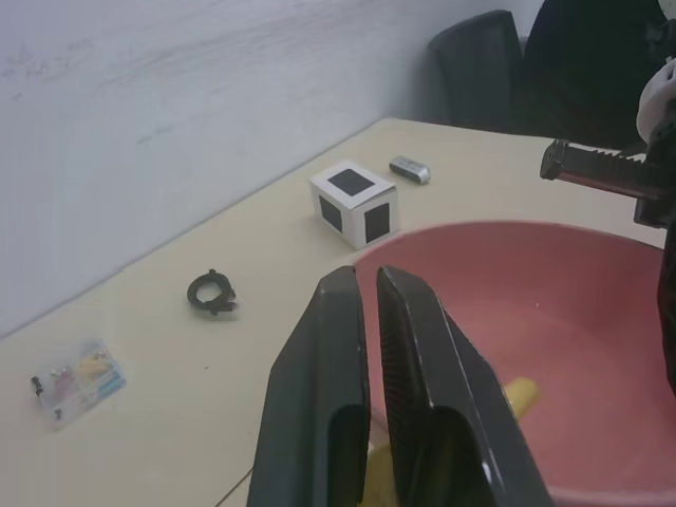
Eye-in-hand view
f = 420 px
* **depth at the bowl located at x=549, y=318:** 29.4 cm
